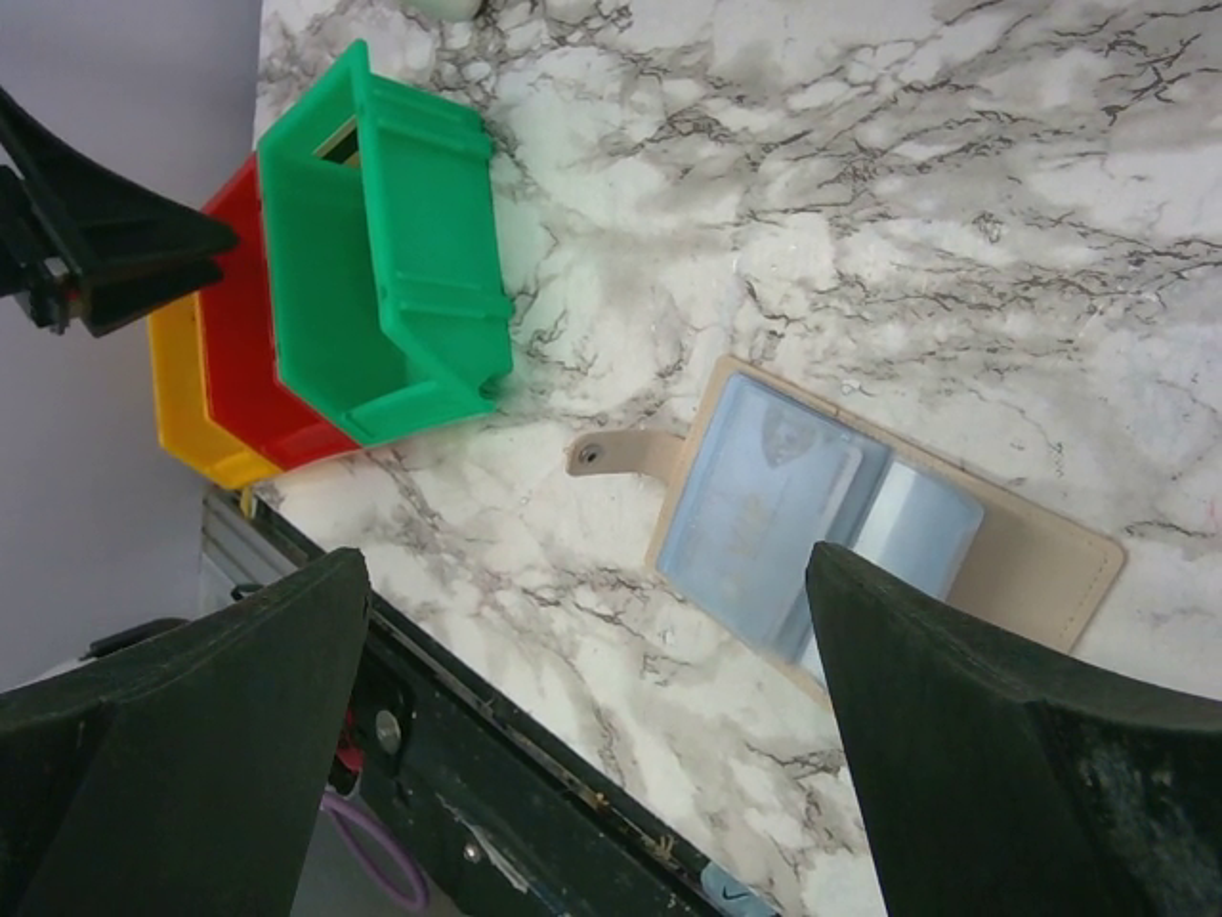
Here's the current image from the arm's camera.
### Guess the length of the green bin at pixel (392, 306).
The physical length of the green bin at pixel (392, 306) comes to roughly 19.8 cm.

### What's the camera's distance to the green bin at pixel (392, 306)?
The distance from the camera to the green bin at pixel (392, 306) is 34.4 cm.

